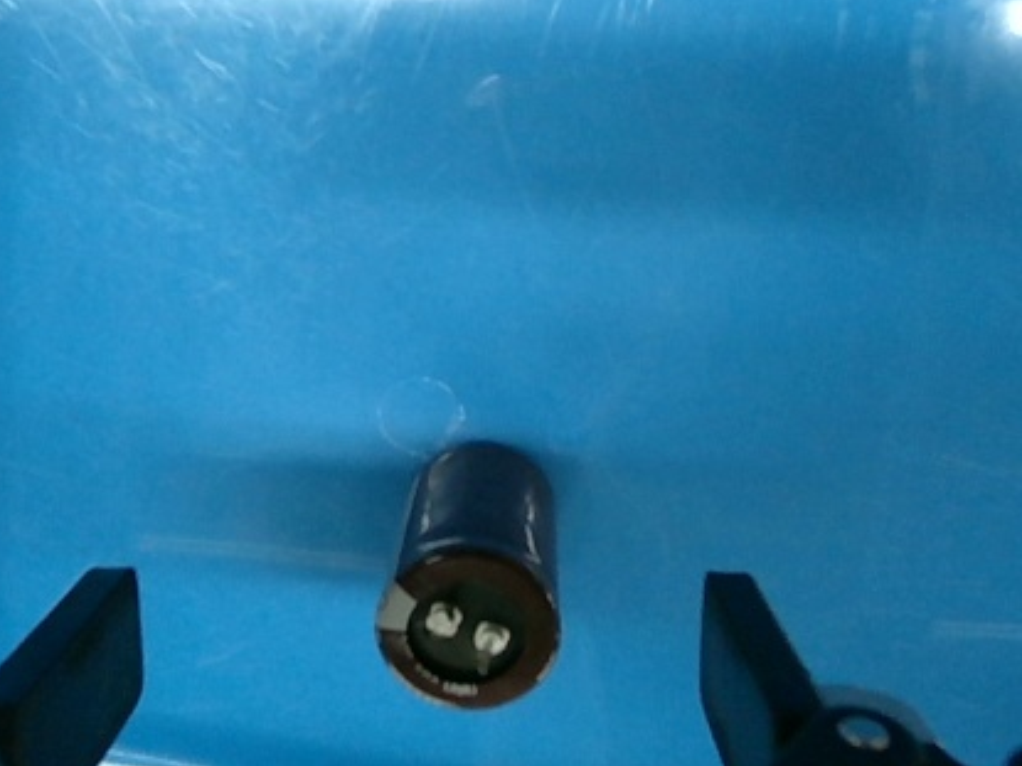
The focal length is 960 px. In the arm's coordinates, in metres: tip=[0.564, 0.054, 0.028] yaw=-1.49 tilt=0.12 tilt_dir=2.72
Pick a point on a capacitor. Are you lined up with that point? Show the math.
Capacitor: pixel (478, 555)
Where the gripper would land: (420, 627)
Gap right in the picture ≈ 0.010 m
Gap up in the picture ≈ 0.017 m
Picture right, in the arm's axes = (cos(yaw), sin(yaw)) = (cos(-1.49), sin(-1.49)) = (0.081, -0.997)
Picture up, in the arm's axes = (-sin(yaw), cos(yaw)) = (0.997, 0.081)
Move = gap right × picture right + gap up × picture up = 0.010 × (0.081, -0.997) + 0.017 × (0.997, 0.081) = (0.018, -0.009) m
Target = tip + move = (0.564, 0.054) + (0.018, -0.009) = (0.582, 0.045) m
Distance to move = √(0.018² + (-0.009)²) = 0.02012 m
Lined up (within 0.02 m)? 0.02012 ≥ 0.02, so no
